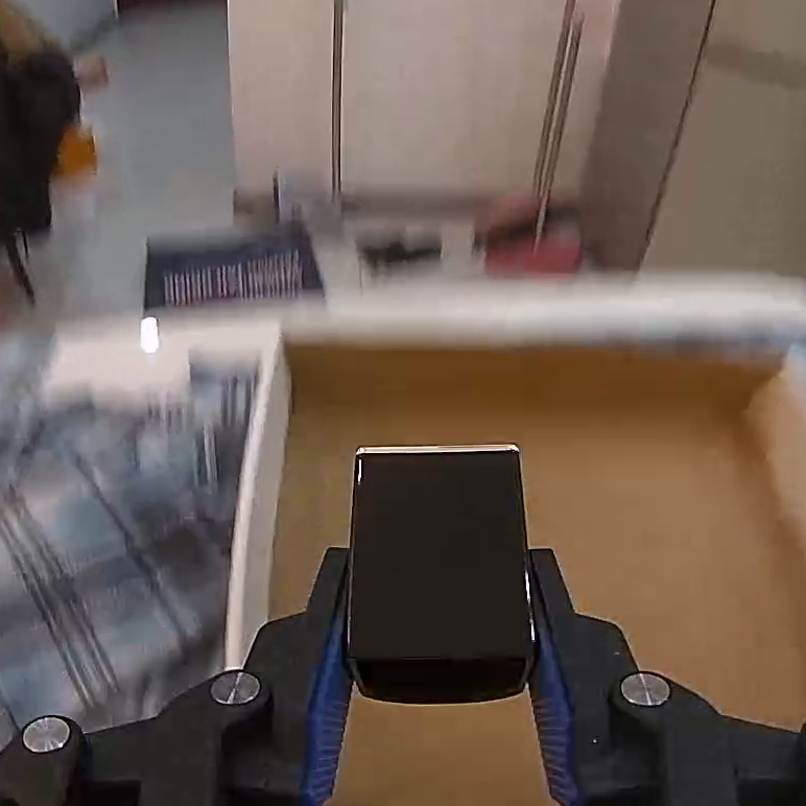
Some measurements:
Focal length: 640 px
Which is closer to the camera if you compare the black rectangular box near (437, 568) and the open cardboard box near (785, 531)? black rectangular box
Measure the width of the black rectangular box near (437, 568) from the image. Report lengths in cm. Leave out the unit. 3.0
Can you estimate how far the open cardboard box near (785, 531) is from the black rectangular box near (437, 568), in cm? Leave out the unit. 22.9
